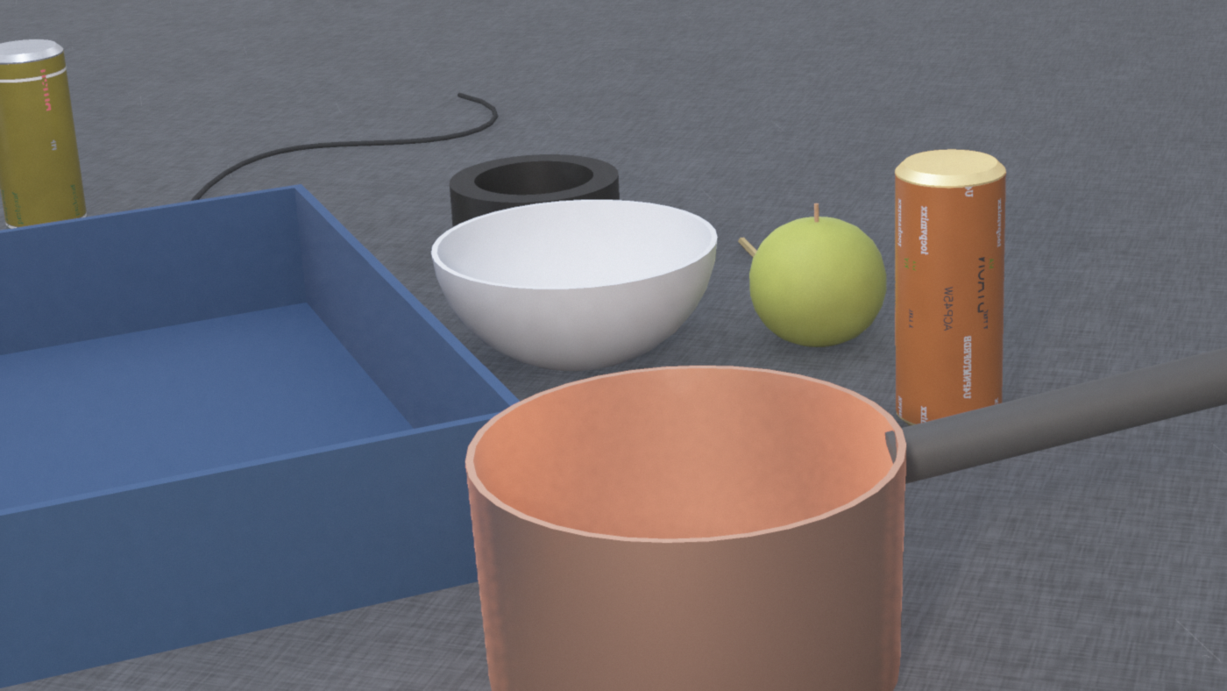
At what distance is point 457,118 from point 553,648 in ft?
3.156

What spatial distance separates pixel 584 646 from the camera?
30.51 inches

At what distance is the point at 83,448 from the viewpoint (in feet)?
3.581

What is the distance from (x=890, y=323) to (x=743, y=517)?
0.322 metres

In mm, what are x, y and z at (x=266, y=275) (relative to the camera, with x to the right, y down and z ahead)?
(-207, -42, 1273)

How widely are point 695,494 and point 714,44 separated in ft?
3.389

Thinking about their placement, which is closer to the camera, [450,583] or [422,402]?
[450,583]

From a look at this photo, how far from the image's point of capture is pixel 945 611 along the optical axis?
889mm

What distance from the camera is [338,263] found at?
1188 millimetres

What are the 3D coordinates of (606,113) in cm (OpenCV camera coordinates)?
(-0.5, -18.3, 168.8)

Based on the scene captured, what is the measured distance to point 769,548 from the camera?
0.753 metres

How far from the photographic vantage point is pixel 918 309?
3.415 feet

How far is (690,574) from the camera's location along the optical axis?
29.60 inches

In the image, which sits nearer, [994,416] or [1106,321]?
[994,416]

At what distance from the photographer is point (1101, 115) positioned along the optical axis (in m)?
1.610

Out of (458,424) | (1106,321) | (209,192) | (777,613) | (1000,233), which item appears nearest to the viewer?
(777,613)

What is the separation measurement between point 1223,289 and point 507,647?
602 mm
